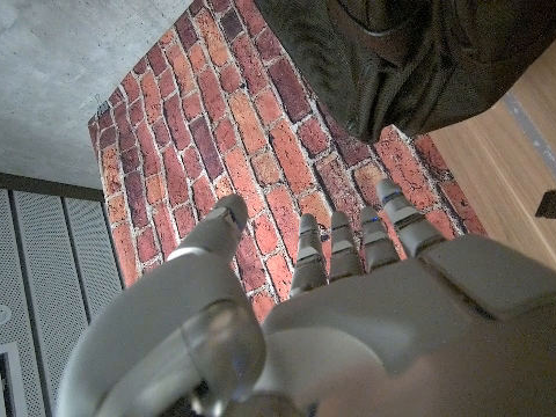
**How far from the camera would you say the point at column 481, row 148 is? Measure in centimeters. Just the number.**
34.2

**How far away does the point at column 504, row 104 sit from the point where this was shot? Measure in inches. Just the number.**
10.1

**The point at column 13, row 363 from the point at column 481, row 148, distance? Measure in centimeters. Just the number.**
156.4

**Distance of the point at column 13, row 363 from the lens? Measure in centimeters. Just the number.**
104.9

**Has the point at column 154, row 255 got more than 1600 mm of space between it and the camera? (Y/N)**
N.

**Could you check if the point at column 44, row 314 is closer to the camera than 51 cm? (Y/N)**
N.

